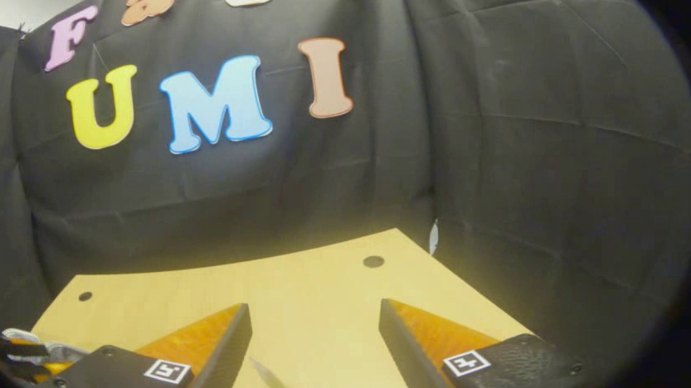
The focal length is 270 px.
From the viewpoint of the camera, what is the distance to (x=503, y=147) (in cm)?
67.7

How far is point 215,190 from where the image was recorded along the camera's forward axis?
2.643 feet

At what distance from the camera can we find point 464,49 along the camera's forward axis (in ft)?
2.293

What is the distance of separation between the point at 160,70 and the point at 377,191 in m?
0.951

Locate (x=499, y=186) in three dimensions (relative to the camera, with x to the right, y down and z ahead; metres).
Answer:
(0.469, -0.021, 0.712)

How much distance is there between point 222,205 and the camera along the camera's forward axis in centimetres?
81.9

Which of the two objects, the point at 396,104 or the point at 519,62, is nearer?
the point at 519,62

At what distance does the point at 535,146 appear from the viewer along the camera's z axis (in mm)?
586

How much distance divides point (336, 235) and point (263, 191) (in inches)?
11.98

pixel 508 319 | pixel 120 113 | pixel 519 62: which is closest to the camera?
pixel 508 319

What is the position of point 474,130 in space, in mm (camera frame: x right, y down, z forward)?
(416, -219, 756)

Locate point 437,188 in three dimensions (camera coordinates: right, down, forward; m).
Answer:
(0.339, -0.020, 0.939)

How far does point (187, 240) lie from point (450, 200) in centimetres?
94.1

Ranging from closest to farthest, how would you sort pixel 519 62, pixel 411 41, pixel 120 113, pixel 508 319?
pixel 508 319
pixel 519 62
pixel 120 113
pixel 411 41

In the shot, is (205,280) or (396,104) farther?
(396,104)

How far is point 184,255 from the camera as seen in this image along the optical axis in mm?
815

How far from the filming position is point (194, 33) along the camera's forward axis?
2.336ft

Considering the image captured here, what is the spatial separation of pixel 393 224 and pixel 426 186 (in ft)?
0.647

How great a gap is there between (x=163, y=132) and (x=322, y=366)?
0.903 metres

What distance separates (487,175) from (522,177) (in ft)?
0.407

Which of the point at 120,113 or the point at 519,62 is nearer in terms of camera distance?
the point at 519,62

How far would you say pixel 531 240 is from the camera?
62.9 cm

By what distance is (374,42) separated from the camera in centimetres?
85.1
